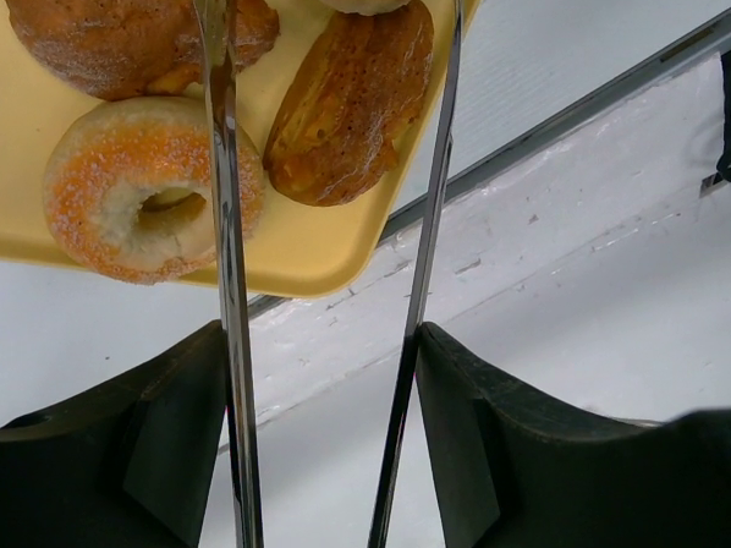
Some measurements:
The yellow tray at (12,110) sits 0.20 meters from the camera.
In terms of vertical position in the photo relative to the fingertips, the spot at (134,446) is further down.
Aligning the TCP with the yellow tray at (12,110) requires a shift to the left.
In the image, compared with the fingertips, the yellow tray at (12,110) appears higher.
